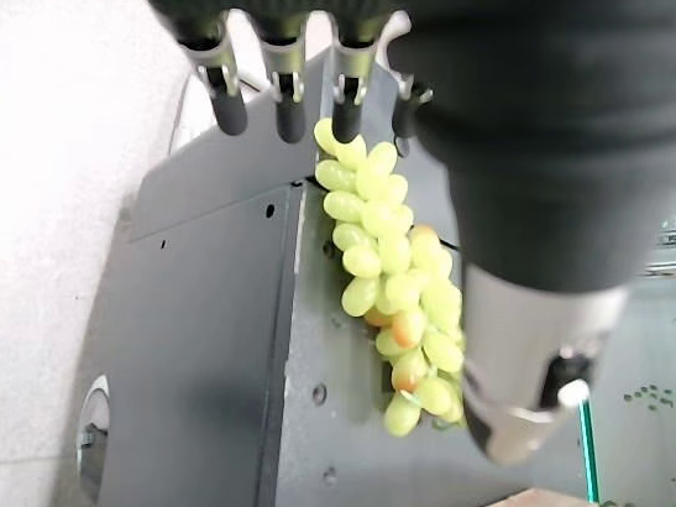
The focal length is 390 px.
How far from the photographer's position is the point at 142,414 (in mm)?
337

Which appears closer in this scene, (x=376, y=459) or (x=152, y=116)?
(x=376, y=459)

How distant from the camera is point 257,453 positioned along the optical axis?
222 millimetres

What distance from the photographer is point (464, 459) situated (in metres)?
0.34

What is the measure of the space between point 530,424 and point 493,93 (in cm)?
7.0

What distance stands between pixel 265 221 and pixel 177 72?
0.54 m

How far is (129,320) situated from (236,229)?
0.21 metres

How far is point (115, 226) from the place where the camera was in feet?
1.85

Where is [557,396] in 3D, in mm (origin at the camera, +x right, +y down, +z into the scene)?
(44, 29, 77)

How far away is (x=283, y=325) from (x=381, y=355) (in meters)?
0.08

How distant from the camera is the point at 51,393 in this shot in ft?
1.56

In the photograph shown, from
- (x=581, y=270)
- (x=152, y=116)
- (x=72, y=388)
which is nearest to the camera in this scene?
(x=581, y=270)

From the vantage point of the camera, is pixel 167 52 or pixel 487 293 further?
pixel 167 52

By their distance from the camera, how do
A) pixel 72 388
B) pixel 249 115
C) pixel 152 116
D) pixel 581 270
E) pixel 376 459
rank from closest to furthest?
pixel 581 270 < pixel 376 459 < pixel 249 115 < pixel 72 388 < pixel 152 116

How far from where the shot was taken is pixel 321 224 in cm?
26.5

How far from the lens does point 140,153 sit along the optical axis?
60.7cm

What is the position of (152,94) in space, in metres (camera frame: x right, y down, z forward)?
(-0.307, -0.262, 0.640)

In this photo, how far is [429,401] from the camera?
10.33 inches

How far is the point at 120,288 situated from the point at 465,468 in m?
0.43

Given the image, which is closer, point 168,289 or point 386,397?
point 386,397

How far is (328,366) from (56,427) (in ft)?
1.44

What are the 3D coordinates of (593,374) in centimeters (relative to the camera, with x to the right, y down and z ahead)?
(5.0, 2.4, 7.5)

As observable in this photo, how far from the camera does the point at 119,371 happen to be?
40.4 cm
